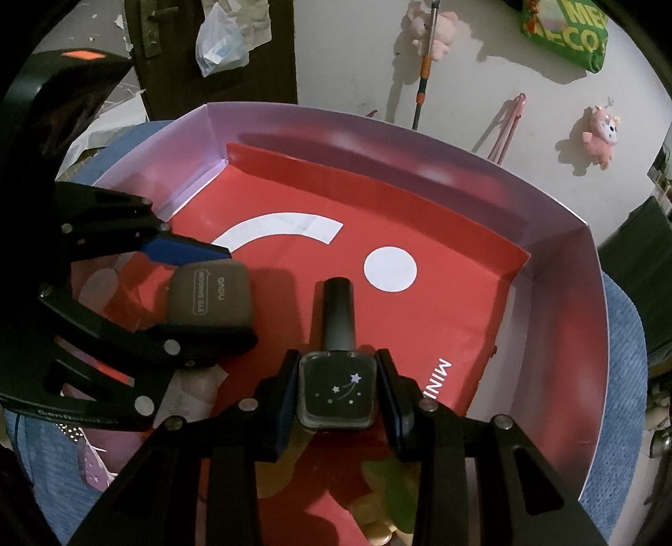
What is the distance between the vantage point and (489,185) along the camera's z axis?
0.122 metres

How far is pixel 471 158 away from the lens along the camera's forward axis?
11.7cm

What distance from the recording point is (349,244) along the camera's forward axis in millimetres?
164

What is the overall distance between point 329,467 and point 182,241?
0.141 metres

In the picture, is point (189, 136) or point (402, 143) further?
point (189, 136)

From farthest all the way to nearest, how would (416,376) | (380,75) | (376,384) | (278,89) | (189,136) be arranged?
(278,89) → (380,75) → (189,136) → (416,376) → (376,384)

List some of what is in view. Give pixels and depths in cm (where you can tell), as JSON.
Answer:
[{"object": "dark nail polish bottle", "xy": [336, 378], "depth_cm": 10.3}, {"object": "blue cloth", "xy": [622, 357]}]

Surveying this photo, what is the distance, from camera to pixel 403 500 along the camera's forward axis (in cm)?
6.7

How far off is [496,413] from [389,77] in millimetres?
1238

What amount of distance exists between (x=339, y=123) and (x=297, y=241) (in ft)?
0.276

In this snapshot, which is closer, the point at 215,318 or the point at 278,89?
the point at 215,318

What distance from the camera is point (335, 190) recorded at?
17.4 cm

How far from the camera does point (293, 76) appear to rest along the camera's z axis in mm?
981

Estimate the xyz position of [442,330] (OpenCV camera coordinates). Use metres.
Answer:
(0.058, 0.022, 0.134)

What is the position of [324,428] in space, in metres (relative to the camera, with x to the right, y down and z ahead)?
(-0.005, 0.055, 0.093)

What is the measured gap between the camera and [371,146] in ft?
0.474

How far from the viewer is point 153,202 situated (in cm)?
17.7

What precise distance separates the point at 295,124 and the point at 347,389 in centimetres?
17.4
